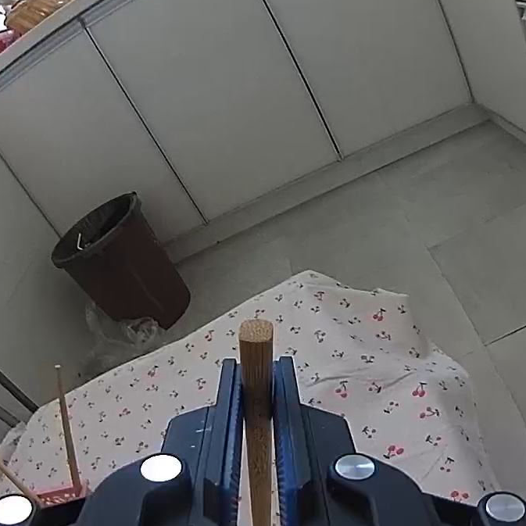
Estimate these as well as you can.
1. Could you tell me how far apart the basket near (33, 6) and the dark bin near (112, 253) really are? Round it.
72 cm
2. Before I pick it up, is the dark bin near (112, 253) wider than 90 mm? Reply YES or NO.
YES
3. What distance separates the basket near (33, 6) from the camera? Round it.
107 cm
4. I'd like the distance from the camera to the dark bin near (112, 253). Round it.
105 cm
